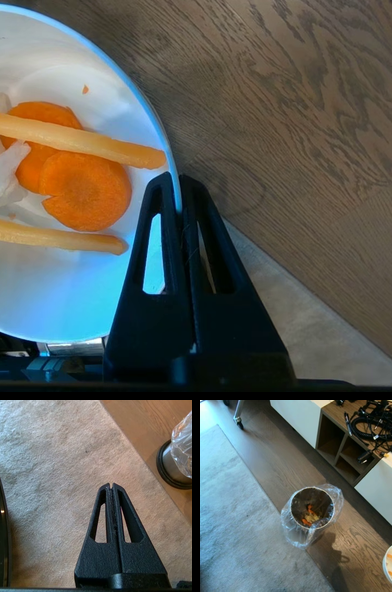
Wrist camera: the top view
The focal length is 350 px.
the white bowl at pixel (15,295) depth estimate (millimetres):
142
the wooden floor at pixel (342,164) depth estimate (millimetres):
679
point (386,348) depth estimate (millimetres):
984
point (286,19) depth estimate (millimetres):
542
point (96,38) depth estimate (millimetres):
541
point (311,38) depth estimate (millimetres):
558
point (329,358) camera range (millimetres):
1009
